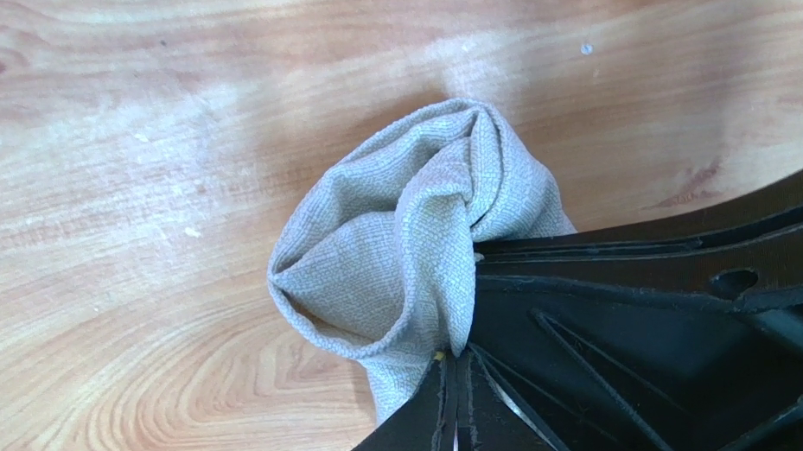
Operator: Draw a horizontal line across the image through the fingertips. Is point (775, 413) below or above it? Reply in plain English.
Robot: Point (775, 413) appears below the fingertips in the image.
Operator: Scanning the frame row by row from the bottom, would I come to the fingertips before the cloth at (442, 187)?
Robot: Yes.
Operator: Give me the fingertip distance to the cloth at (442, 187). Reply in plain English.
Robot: 4.9 centimetres.
